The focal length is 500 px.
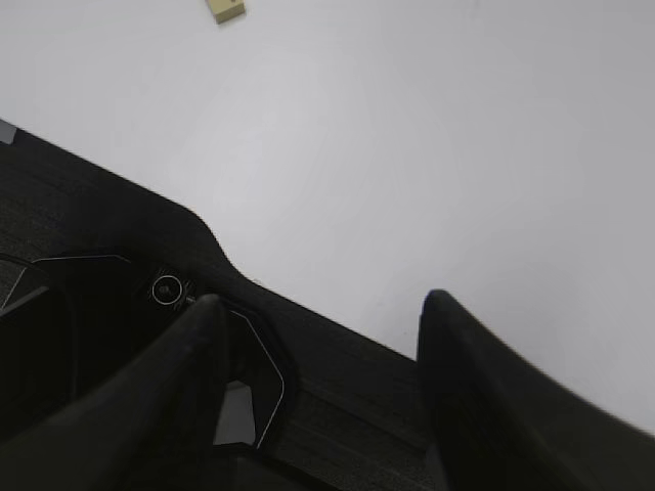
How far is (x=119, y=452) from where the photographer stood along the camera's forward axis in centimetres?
6.2

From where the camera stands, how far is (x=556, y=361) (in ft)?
1.012

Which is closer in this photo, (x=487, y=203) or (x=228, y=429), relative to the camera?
(x=487, y=203)

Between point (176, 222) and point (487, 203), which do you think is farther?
point (176, 222)

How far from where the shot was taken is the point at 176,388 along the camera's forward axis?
0.276 ft

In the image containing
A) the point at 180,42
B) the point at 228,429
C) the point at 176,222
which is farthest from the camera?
the point at 176,222

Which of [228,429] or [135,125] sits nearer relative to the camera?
[135,125]

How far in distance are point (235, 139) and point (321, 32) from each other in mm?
92

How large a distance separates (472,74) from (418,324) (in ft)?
0.549

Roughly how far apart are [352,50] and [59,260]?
73.4cm

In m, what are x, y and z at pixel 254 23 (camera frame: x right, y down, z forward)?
(-0.050, -0.136, 0.337)

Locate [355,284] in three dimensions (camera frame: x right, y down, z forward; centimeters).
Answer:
(1.6, 3.7, 31.5)

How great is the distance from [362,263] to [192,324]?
0.222 m

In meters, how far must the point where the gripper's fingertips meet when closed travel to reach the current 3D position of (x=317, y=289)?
0.194

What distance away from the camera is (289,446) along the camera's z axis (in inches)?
37.92

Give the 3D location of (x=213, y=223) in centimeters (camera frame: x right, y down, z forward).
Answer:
(-7.4, -0.2, 32.0)

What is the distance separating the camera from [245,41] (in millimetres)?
335

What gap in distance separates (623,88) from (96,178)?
3.118 ft

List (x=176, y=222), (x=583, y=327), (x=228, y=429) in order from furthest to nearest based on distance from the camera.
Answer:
(x=176, y=222)
(x=228, y=429)
(x=583, y=327)

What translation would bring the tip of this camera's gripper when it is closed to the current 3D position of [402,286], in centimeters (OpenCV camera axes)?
(4.7, 1.3, 19.3)

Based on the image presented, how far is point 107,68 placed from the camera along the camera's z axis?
0.333 meters

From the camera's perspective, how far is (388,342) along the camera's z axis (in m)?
0.310

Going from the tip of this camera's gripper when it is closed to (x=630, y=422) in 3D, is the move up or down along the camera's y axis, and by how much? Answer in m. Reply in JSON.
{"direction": "down", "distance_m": 0.093}

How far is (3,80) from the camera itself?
13.07 inches

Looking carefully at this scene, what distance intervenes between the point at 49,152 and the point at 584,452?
3.748 ft

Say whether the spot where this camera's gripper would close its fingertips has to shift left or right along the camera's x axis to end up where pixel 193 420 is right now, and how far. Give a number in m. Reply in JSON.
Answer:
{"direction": "left", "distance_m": 0.024}

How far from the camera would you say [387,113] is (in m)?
0.329
